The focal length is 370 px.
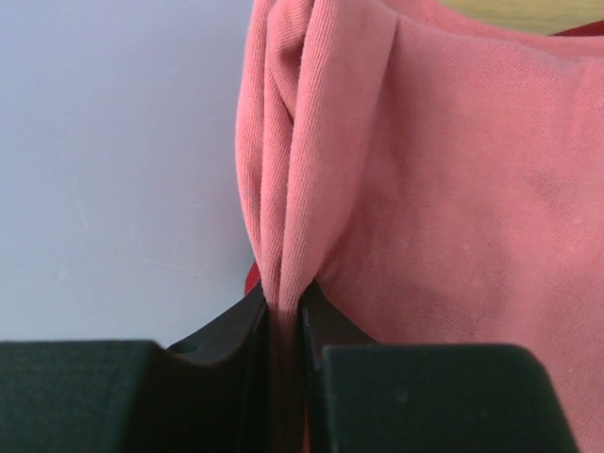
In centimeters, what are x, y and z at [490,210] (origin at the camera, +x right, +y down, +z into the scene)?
(7.6, -0.8, 15.1)

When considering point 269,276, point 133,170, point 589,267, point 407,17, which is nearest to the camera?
point 269,276

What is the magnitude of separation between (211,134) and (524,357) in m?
0.214

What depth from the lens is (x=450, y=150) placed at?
15.5cm

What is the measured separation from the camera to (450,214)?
0.154 m

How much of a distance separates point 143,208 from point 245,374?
16.9 cm

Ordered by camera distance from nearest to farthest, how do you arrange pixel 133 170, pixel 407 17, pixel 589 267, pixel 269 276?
pixel 269 276 < pixel 589 267 < pixel 407 17 < pixel 133 170

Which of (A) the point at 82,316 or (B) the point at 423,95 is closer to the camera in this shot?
(B) the point at 423,95

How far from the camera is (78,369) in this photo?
0.104 ft

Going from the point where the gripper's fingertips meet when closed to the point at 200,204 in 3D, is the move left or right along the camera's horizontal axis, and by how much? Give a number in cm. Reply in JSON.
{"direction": "left", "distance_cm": 6.1}

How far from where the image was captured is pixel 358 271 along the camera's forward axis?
0.154m

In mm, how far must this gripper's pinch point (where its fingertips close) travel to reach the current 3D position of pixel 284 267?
39

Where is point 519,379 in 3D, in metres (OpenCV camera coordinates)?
(0.018, 0.013, 0.031)

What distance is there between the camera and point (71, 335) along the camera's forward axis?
0.223 m

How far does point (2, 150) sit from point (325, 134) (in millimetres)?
163

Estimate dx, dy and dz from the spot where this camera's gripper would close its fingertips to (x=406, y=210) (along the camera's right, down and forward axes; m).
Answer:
(0.050, -0.027, 0.008)

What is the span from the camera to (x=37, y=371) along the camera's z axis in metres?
0.032

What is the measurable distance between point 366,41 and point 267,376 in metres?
0.117

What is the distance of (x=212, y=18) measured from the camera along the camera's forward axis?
19.0cm

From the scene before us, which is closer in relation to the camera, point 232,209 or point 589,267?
point 589,267

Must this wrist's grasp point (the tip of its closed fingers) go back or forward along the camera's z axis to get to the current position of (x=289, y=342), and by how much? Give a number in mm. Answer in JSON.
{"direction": "back", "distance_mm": 39}

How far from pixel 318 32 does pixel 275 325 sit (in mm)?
86

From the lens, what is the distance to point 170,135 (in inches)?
8.06

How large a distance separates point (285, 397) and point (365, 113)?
0.344 ft

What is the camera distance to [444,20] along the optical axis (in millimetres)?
164

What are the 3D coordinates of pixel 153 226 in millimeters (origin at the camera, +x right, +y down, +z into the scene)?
(-92, -2, 225)

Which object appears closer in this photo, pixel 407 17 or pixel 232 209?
pixel 407 17
